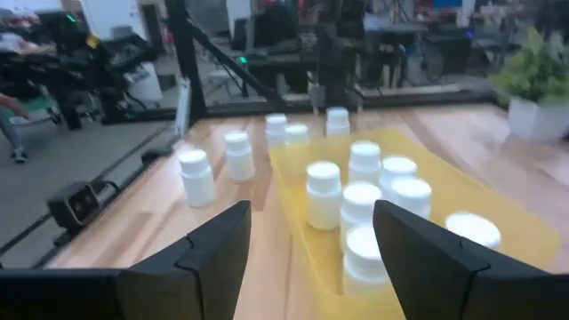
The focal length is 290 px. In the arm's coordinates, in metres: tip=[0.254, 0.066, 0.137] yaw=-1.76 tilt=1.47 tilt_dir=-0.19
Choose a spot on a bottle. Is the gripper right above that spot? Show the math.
Bottle: pixel (323, 182)
Where the gripper would land: below the image
Gap right in the image ≈ 0.024 m
Gap up in the image ≈ 0.176 m
Image right, in the arm's axes = (cos(yaw), sin(yaw)) = (cos(-1.76), sin(-1.76)) = (-0.188, -0.982)
Image up, in the arm's axes = (-sin(yaw), cos(yaw)) = (0.982, -0.188)
Move = gap right × image right + gap up × image up = 0.024 × (-0.188, -0.982) + 0.176 × (0.982, -0.188) = (0.168, -0.057) m
Target = tip + move = (0.254, 0.066) + (0.168, -0.057) = (0.422, 0.009) m
Length of the move = √(0.168² + (-0.057)²) = 0.177 m
Lined up (within 0.02 m)? 0.177 ≥ 0.02, so no
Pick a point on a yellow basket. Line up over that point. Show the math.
Yellow basket: pixel (530, 239)
Where the gripper would land: below the image
Gap right in the image ≈ 0.180 m
Gap up in the image ≈ 0.086 m
Image right, in the arm's axes = (cos(yaw), sin(yaw)) = (cos(-1.76), sin(-1.76)) = (-0.188, -0.982)
Image up, in the arm's axes = (-sin(yaw), cos(yaw)) = (0.982, -0.188)
Move = gap right × image right + gap up × image up = 0.180 × (-0.188, -0.982) + 0.086 × (0.982, -0.188) = (0.051, -0.193) m
Target = tip + move = (0.254, 0.066) + (0.051, -0.193) = (0.305, -0.127) m
Length of the move = √(0.051² + (-0.193)²) = 0.200 m
Lined up before moving (within 0.02 m)? 0.200 ≥ 0.02, so no
